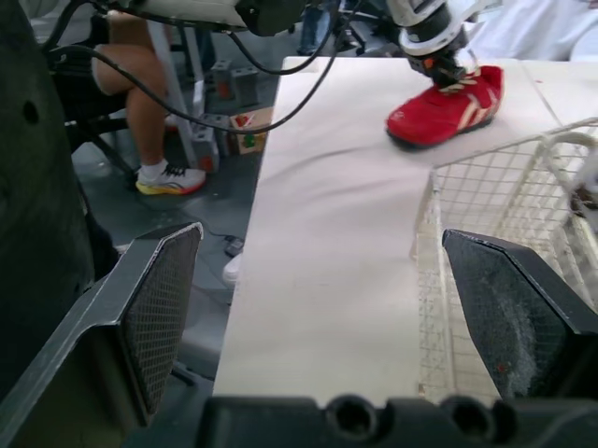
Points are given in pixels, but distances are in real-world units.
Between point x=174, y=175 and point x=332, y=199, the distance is 111.9 centimetres.
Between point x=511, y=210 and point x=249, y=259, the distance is 24.5 centimetres.
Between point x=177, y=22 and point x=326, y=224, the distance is 23.0 centimetres.
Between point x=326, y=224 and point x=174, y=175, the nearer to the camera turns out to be point x=326, y=224.
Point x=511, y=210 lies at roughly 32.7 centimetres from the camera.
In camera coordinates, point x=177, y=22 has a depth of 32.3 centimetres.
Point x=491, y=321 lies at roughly 7.8 centimetres from the camera.
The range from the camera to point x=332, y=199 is 39.4 centimetres.
